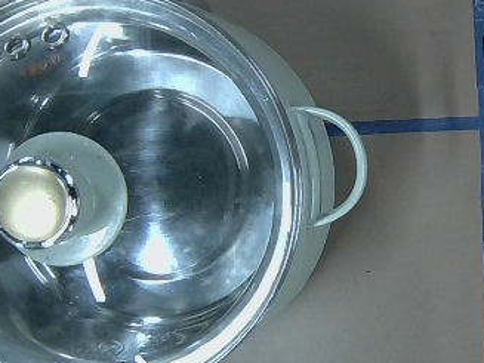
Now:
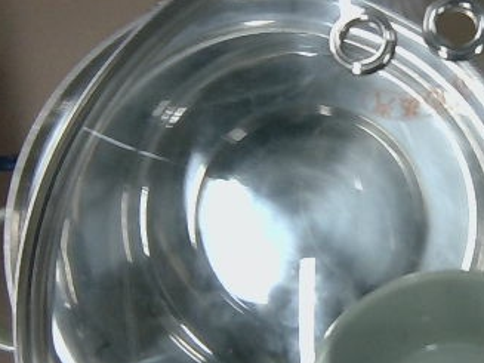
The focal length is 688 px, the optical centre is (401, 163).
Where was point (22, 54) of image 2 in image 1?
out of view
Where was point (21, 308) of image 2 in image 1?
out of view
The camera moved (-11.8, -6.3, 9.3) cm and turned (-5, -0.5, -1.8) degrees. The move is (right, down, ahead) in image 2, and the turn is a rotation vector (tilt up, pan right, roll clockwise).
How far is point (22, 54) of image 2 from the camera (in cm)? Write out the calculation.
In image 1: out of view, so can't triangulate
Estimated depth ≈ 43.1 cm
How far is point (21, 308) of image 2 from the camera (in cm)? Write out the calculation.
In image 1: out of view, so can't triangulate
Estimated depth ≈ 19.9 cm
